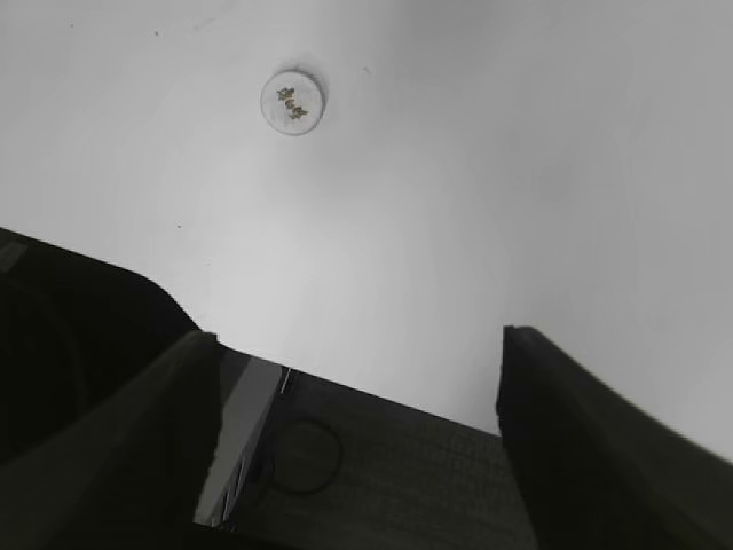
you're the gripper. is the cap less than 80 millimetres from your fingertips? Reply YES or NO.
NO
